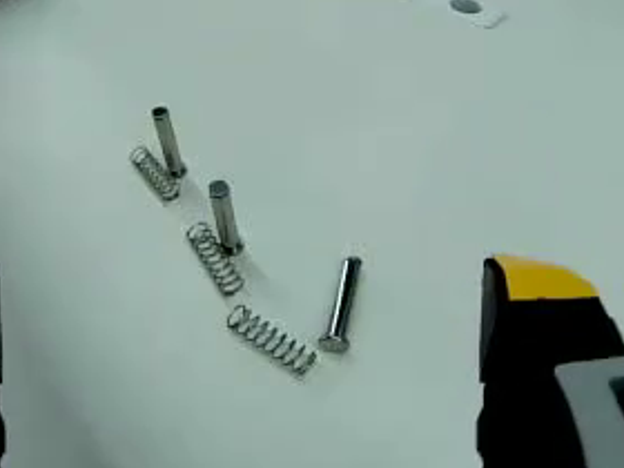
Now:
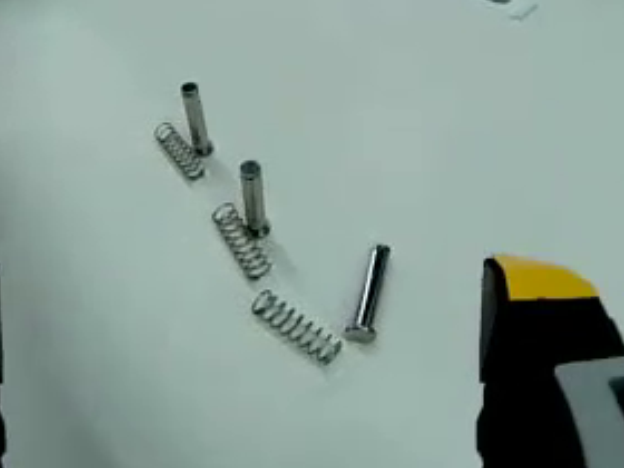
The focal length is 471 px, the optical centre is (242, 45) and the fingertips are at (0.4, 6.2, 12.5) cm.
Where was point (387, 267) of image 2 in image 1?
[359, 278]
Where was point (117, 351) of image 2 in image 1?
[100, 365]
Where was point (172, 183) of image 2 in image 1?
[149, 204]
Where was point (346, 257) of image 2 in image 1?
[319, 269]
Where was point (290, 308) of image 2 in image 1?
[264, 321]
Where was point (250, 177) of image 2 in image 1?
[220, 195]
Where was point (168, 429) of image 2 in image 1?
[151, 440]
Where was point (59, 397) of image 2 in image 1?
[57, 405]
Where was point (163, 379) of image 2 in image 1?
[145, 392]
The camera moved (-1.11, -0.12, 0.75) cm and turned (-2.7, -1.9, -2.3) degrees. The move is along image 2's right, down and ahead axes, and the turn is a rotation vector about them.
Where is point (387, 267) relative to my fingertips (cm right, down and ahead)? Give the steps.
Same point in image 1: (359, 278)
Lens distortion: too large to triangulate
Depth ≈ 24.0 cm
Right of the camera ≈ 8.3 cm
Down from the camera ≈ 12.7 cm
From the fingertips = (right, down, depth) - fingertips = (8.3, 12.7, 24.0) - (0.4, 6.2, 12.5) = (7.9, 6.5, 11.5) cm
Between the fingers? no
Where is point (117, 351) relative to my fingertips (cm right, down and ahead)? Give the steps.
Same point in image 1: (100, 365)
Lens distortion: too large to triangulate
Depth ≈ 20.8 cm
Right of the camera ≈ -6.7 cm
Down from the camera ≈ 16.4 cm
From the fingertips = (right, down, depth) - fingertips = (-6.7, 16.4, 20.8) - (0.4, 6.2, 12.5) = (-7.1, 10.2, 8.3) cm
Between the fingers? no
